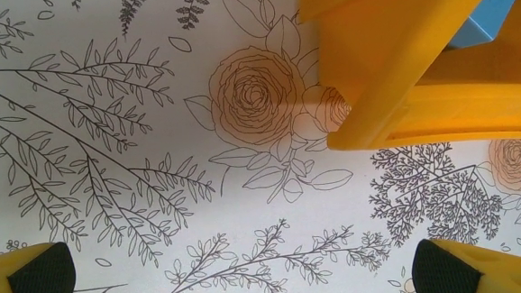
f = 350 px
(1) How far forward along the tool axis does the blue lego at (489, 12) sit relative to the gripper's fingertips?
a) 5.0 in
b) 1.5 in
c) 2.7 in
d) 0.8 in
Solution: c)
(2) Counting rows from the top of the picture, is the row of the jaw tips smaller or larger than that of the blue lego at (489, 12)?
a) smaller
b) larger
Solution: b)
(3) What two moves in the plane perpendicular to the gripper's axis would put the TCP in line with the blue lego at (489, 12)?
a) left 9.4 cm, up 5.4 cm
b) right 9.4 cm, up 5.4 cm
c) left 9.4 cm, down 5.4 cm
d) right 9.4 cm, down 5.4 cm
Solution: b)
